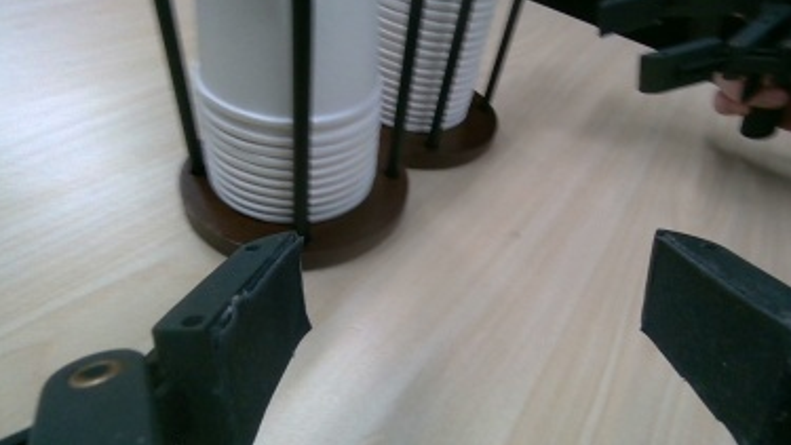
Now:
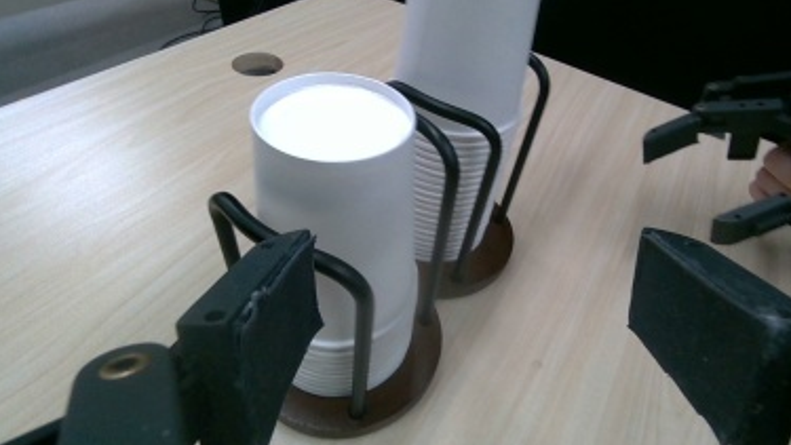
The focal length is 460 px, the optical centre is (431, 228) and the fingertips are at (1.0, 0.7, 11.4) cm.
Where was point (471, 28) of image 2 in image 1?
out of view
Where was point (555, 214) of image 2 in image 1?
[543, 119]
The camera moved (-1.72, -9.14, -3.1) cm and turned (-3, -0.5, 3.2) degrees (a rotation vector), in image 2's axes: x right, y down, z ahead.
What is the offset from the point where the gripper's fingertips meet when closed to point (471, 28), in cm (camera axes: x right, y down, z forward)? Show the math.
Same point in image 1: out of view, so can't triangulate
Estimated depth ~ 19.6 cm
Right of the camera = (x - centre x) * depth / focal length = (471 - 431) * 19.6 / 460 = 1.7 cm
Down from the camera = (y - centre y) * depth / focal length = (28 - 228) * 19.6 / 460 = -8.5 cm
Offset = (right, down, depth) - fingertips = (1.7, -8.5, 19.6) - (1.0, 0.7, 11.4) = (0.7, -9.2, 8.2) cm
Between the fingers? no
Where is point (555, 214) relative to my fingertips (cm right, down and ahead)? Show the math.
Same point in image 1: (543, 119)
Lens distortion: small
Without the rotation = (543, 119) rotated by (3, 0.5, -3.2) degrees = (542, 87)
Disparity in y = 87 - 214 = -127 px
Pixels from centre = 87 - 228 = -141 px
Depth = (focal length * move down - pixels from centre * move ahead) / disparity = (460 * (-9.14) - (-141) * (-3.1)) / (-127) = (-4204.4 - 437.1) / (-127) = -4641.5 / (-127) = 36.5 cm
Right of the camera = (x - centre x) * depth / focal length = (555 - 431) * 36.5 / 460 = 9.8 cm
Down from the camera = (y - centre y) * depth / focal length = (214 - 228) * 36.5 / 460 = -1.1 cm
Offset = (right, down, depth) - fingertips = (9.8, -1.1, 36.5) - (1.0, 0.7, 11.4) = (8.8, -1.8, 25.1) cm
Between the fingers? no
